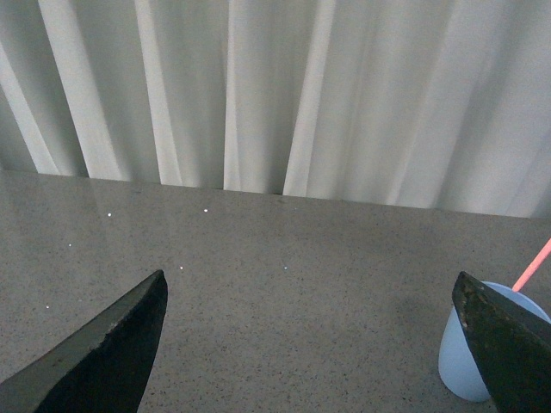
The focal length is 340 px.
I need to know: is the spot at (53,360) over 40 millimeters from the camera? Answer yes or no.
yes
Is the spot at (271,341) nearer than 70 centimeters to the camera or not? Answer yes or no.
yes
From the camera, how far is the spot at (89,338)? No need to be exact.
About 7 centimeters from the camera.
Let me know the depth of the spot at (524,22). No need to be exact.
Its depth is about 48 centimeters.
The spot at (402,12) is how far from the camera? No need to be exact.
Looks like 49 centimeters.
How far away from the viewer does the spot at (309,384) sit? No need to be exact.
About 35 centimeters.
